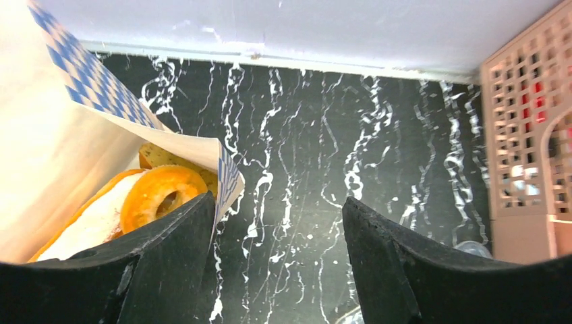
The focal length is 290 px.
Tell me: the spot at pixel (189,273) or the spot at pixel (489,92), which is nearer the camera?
spot at pixel (189,273)
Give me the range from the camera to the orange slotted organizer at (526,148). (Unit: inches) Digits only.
15.1
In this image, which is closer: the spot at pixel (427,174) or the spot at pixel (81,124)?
spot at pixel (81,124)
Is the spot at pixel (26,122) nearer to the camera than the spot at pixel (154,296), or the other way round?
spot at pixel (154,296)
